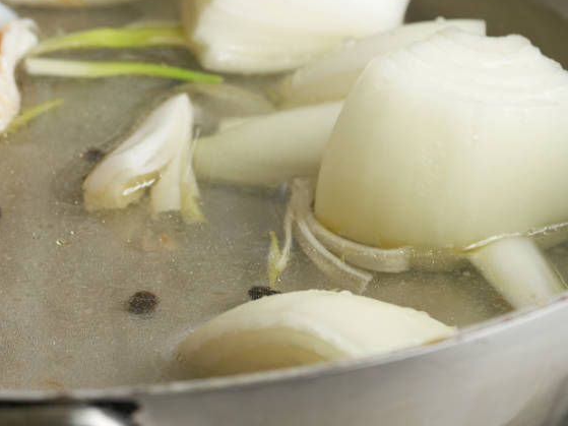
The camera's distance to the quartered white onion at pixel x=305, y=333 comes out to 43.9 cm.
